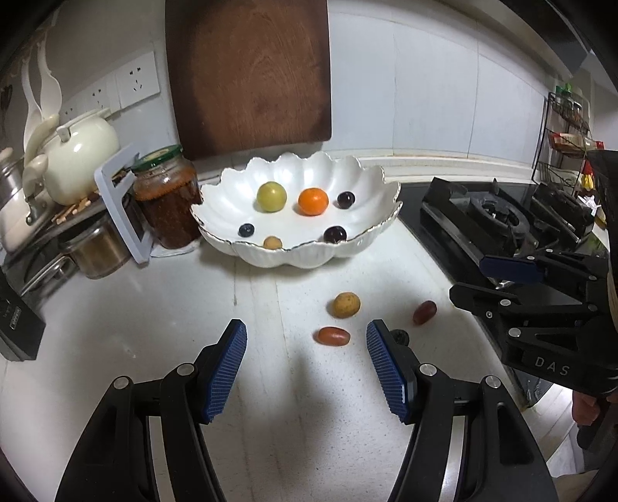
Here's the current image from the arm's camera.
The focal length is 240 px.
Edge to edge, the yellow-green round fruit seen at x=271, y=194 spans 4.7 centimetres.
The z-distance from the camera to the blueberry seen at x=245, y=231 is 32.0 centimetres.
